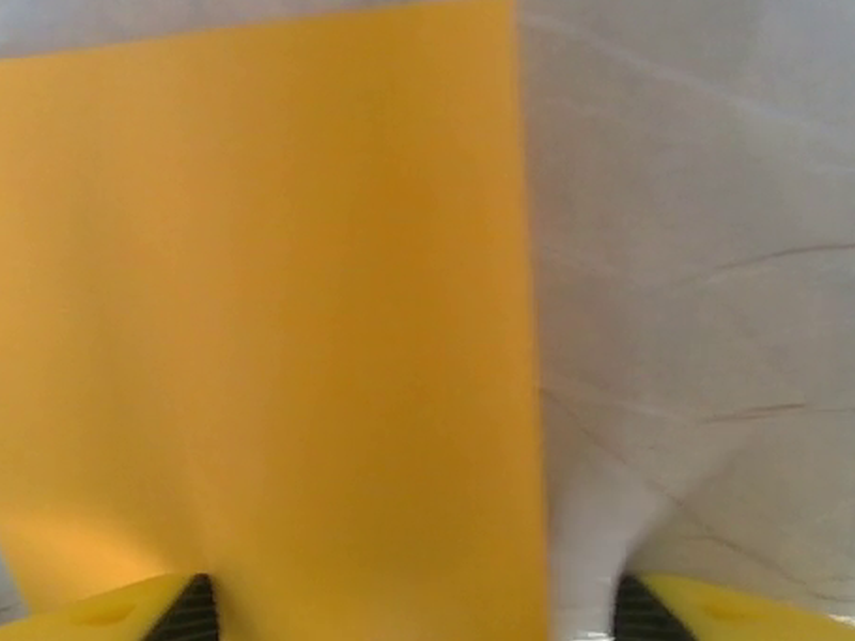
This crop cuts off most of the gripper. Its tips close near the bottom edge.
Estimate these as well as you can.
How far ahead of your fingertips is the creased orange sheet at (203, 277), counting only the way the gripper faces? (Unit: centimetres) 1.0
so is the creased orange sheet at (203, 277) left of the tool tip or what Yes
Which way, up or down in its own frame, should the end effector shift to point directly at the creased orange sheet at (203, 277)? up
